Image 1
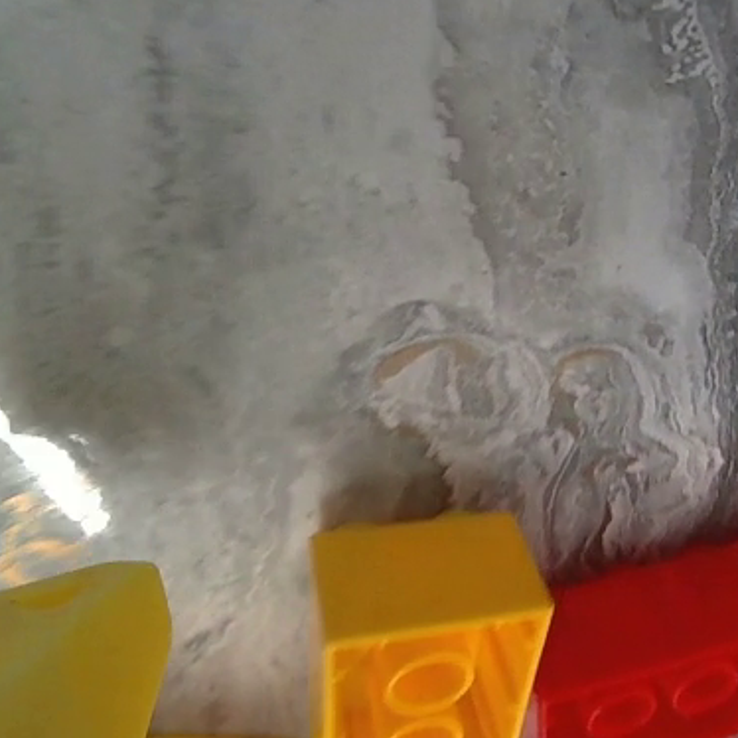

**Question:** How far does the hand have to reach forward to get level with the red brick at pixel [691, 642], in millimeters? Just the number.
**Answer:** 23

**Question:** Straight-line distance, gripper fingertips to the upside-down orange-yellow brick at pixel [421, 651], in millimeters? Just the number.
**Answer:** 20

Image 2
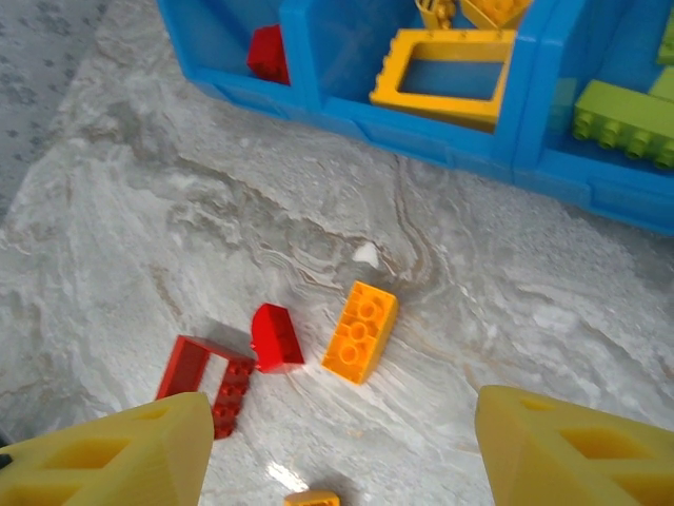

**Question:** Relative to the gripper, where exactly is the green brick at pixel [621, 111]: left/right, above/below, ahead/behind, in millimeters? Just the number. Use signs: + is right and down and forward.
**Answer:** (162, -46, 175)

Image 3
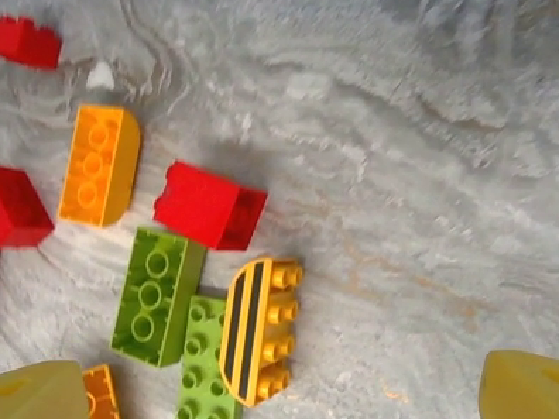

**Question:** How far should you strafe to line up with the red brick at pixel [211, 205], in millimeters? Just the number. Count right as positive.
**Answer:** -30

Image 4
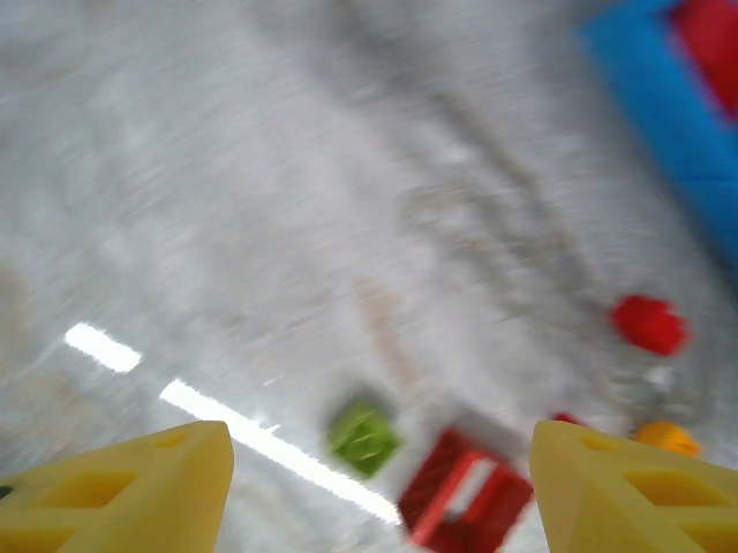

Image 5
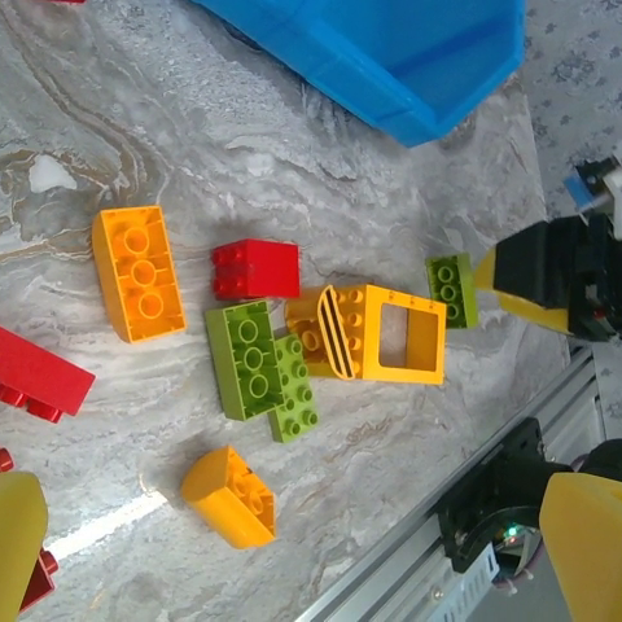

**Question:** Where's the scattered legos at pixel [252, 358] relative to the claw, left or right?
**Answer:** left

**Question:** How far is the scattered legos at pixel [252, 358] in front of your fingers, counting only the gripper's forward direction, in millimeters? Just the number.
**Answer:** 185

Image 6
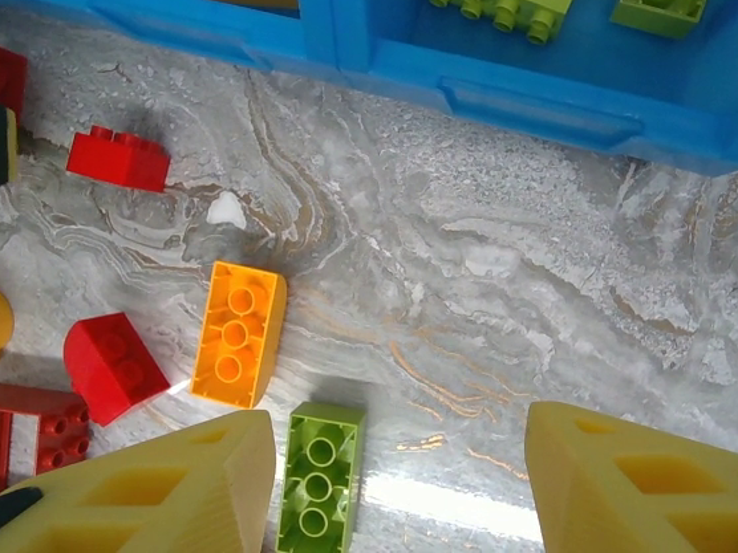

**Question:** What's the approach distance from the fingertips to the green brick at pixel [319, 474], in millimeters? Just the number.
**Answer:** 93

